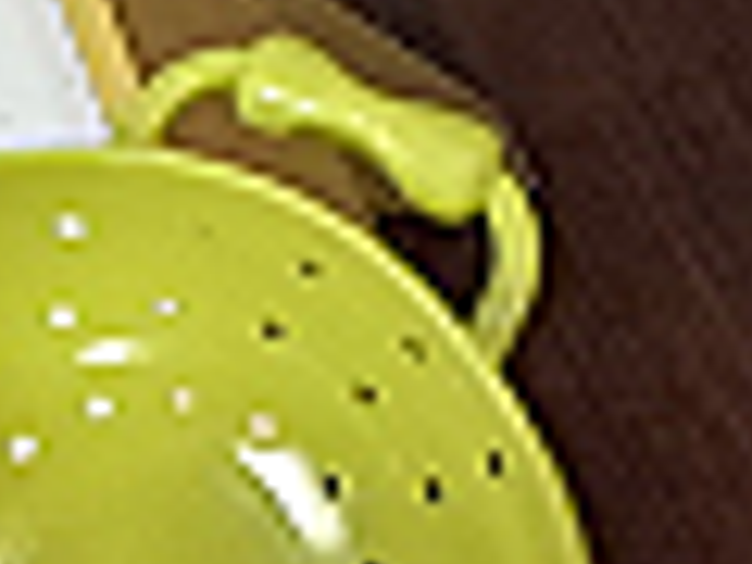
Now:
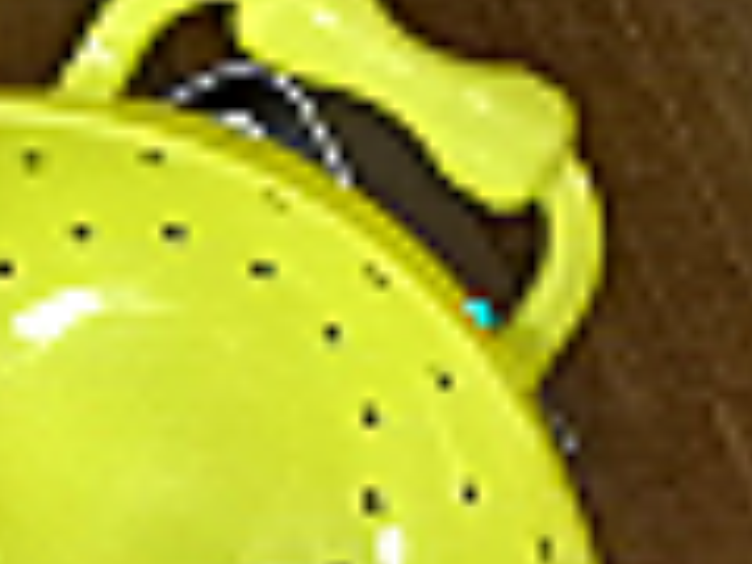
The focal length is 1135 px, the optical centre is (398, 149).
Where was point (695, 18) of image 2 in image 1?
out of view
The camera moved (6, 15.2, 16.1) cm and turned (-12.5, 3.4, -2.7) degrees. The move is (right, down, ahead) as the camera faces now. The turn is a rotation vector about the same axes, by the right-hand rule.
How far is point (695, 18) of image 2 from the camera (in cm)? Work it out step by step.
Match in image 1: out of view, so can't triangulate
Depth by eye ≈ 85.0 cm
